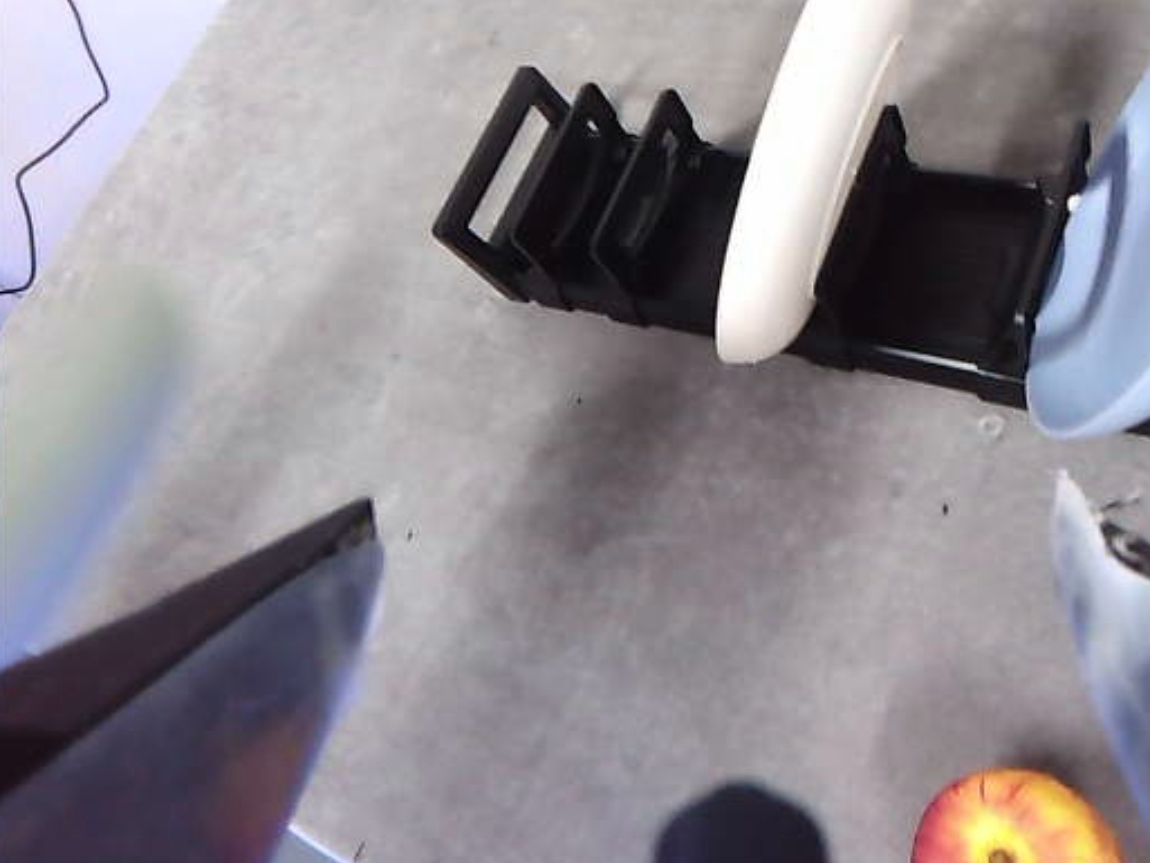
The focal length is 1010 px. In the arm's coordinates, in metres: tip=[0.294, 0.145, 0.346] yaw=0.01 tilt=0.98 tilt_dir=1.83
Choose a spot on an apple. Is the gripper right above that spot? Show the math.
Apple: at (1016, 828)
Where the gripper would land: (991, 809)
Offset right in the picture: about 0.008 m
Offset up in the picture: about -0.006 m
Picture right, in the arm's axes = (cos(yaw), sin(yaw)) = (cos(0.01), sin(0.01)) = (1.000, 0.010)
Picture up, in the arm's axes = (-sin(yaw), cos(yaw)) = (-0.010, 1.000)
Move = offset right * picture right + offset up * picture up = 0.008 * (1.000, 0.010) + (-0.006) * (-0.010, 1.000) = (0.008, -0.006) m
Target = tip + move = (0.294, 0.145) + (0.008, -0.006) = (0.302, 0.139) m
Length of the move = sqrt(0.008^2 + (-0.006)^2) = 0.010 m
Lined up (within 0.02 m)? 0.010 < 0.02, so yes
